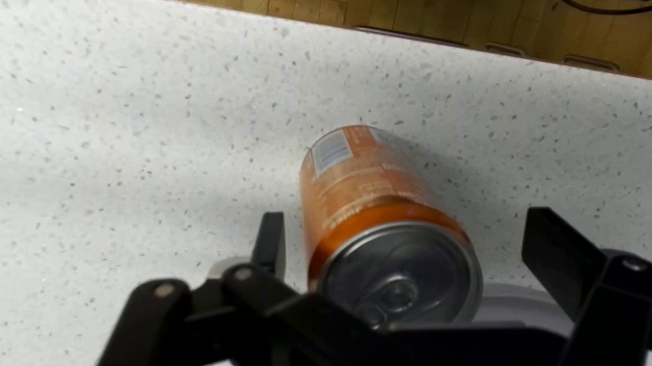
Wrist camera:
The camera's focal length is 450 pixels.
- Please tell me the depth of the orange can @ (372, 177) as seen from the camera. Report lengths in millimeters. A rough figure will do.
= 160
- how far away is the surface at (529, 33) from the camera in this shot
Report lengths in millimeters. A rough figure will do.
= 1078
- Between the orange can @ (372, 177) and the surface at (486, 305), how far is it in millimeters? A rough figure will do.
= 156
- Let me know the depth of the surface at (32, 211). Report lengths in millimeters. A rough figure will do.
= 229
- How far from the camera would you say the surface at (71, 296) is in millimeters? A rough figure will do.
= 250
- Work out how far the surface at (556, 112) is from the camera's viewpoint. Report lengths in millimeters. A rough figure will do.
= 233
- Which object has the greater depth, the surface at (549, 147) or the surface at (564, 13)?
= surface at (564, 13)
